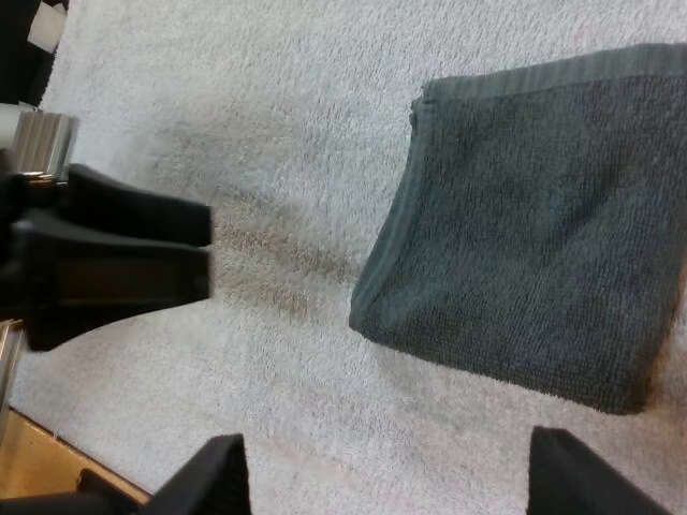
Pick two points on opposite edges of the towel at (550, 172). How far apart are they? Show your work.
Physical size ≈ 16.0 cm
Opposite edges: (491, 376), (585, 55)
Size in the image = √((585 - 491)² + (376 - 55)²) = 334 px
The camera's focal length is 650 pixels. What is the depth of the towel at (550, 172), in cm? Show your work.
Depth = focal length · physical size / size in the image = 650 · 16.0 / 334 = 31.1 cm
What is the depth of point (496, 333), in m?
0.306
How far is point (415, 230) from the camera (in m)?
0.348
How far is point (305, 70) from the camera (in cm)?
43.0
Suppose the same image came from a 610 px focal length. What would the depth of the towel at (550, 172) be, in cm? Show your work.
Depth = focal length · physical size / size in the image = 610 · 16.0 / 334 = 29.2 cm
